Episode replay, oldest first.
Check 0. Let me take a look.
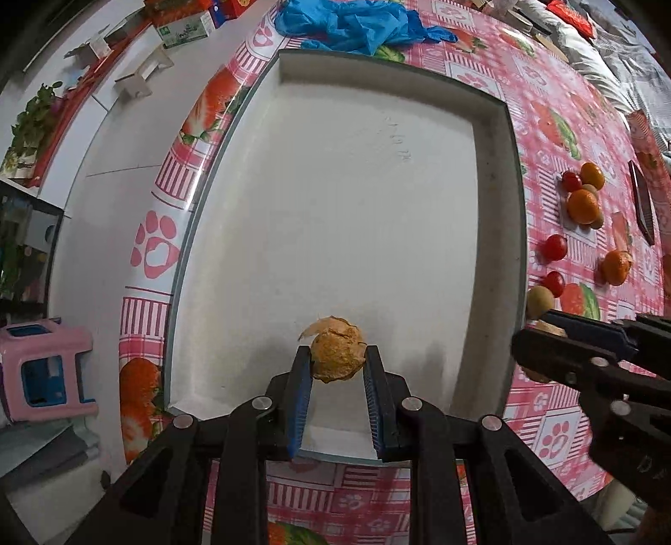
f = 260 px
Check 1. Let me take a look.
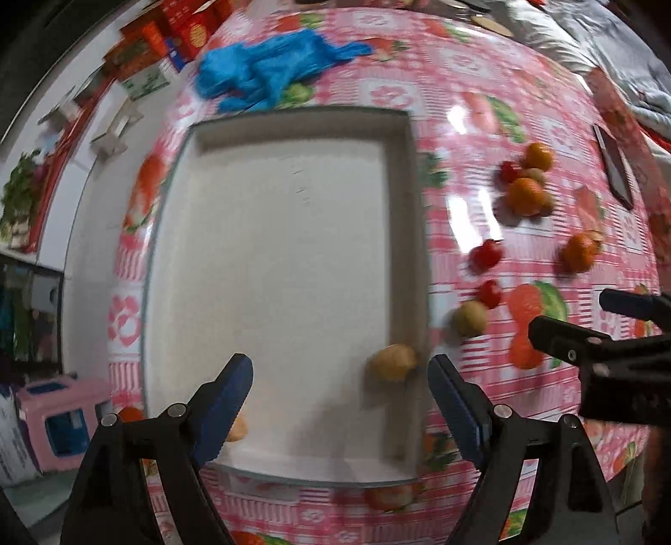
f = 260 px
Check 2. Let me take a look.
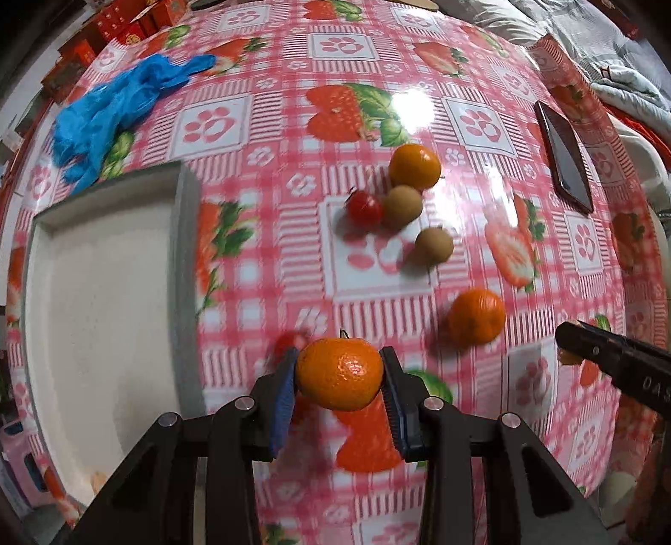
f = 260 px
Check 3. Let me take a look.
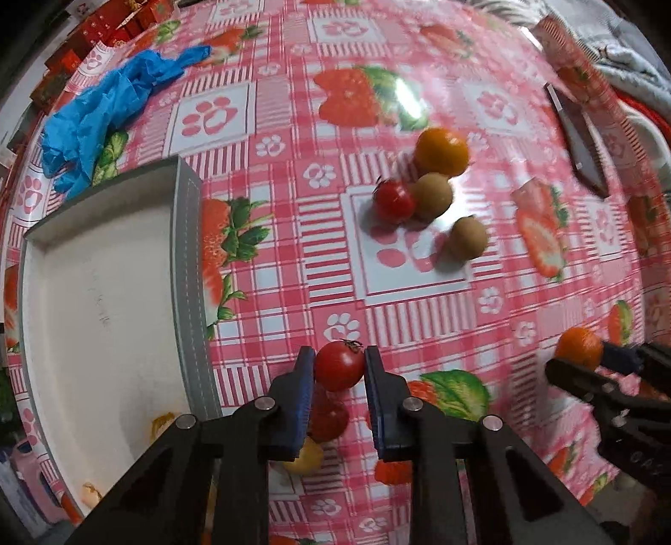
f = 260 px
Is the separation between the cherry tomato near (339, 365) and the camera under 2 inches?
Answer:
No
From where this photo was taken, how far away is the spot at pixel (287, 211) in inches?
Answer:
6.0 inches
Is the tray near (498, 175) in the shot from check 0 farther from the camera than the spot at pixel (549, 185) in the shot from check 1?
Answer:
No
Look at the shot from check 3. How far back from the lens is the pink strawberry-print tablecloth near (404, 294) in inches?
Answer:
5.8 inches
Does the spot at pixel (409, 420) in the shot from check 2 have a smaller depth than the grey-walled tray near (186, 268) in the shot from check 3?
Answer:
Yes
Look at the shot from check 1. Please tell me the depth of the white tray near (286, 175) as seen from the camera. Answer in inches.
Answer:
8.5 inches
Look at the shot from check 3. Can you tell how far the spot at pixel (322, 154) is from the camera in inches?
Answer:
6.2 inches
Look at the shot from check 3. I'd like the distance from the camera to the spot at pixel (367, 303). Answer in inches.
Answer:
5.7 inches
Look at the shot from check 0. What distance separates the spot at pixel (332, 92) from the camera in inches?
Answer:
7.6 inches
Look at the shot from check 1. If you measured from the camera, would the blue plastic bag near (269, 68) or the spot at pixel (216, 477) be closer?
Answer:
The spot at pixel (216, 477)
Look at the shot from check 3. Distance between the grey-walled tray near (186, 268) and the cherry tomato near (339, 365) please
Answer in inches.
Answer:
3.6 inches
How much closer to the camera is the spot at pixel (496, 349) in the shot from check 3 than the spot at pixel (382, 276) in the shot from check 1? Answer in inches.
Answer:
1.9 inches
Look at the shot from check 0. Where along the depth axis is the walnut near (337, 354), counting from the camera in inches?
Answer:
4.1 inches
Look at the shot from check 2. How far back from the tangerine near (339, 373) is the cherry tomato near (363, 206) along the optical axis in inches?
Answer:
2.5 inches
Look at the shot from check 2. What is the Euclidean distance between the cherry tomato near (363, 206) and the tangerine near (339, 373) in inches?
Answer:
4.0 inches
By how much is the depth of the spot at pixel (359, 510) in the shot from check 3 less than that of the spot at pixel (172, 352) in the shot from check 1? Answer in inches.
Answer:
2.5 inches
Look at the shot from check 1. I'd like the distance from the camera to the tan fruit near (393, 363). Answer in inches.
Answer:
6.2 inches
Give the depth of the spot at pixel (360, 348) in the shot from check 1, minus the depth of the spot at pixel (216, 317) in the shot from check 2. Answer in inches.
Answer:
1.1 inches
